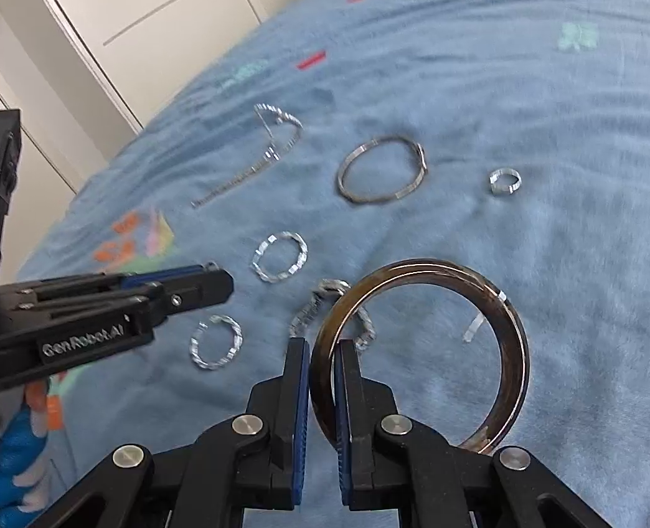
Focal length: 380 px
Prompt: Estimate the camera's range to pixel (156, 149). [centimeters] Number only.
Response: 54.6

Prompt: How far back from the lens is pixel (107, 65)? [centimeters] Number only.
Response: 94.4

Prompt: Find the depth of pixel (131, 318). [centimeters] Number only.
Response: 12.5

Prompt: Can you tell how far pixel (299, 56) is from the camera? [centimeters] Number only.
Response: 51.6

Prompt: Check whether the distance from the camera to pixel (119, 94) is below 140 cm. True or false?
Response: True

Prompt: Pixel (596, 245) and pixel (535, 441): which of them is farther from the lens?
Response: pixel (596, 245)

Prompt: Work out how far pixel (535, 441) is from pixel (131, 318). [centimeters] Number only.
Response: 16.2

